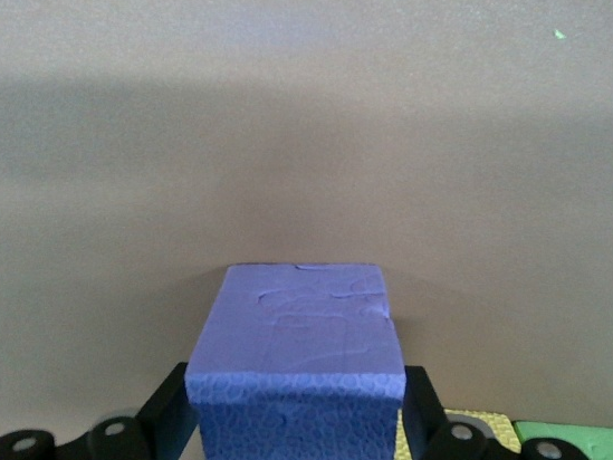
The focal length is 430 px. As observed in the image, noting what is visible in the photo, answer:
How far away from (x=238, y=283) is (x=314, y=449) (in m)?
0.061

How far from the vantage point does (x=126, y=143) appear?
0.152 m

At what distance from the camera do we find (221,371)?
0.389ft

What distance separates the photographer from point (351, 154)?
5.91 inches

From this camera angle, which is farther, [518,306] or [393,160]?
[518,306]

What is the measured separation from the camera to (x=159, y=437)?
121mm

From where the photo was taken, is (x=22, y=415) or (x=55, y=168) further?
(x=22, y=415)

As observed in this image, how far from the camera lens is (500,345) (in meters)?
0.178

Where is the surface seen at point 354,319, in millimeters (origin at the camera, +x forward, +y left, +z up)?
(137, -15, -29)

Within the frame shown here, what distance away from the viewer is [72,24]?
138mm

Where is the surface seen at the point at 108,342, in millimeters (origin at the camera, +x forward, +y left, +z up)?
(185, 83, -47)

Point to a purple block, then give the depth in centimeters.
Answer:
(297, 350), 12.5 centimeters

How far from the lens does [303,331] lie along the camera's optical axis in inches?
5.24

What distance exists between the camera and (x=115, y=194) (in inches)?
6.28

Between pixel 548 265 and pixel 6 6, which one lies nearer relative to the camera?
pixel 6 6

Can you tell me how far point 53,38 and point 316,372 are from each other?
5.16 inches

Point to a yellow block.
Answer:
[500,428]

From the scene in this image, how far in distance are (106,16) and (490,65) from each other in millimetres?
122

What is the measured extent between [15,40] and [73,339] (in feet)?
0.379
